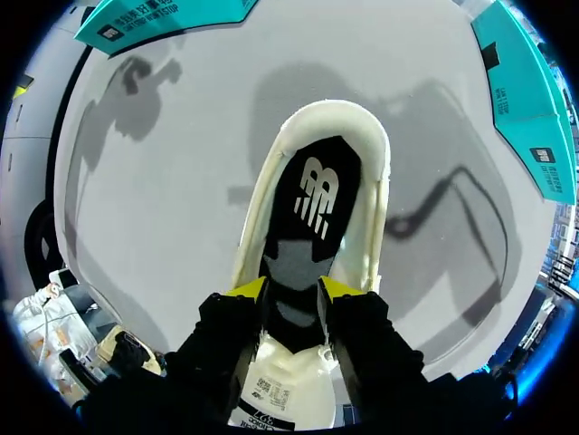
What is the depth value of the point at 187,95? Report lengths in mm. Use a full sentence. Relative to the camera, the point at 187,95 sits at a depth of 176 mm.
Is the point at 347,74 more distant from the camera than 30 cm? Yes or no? no
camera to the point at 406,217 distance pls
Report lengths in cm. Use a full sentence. The point at 406,217 appears at a camera distance of 18.2 cm.
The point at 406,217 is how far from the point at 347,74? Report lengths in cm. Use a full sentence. A straight line from the point at 347,74 to the point at 406,217 would be 16.7 cm long.
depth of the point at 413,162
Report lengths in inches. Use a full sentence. Measured from the camera, the point at 413,162 is 6.8 in away.
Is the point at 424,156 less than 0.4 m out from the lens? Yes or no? yes
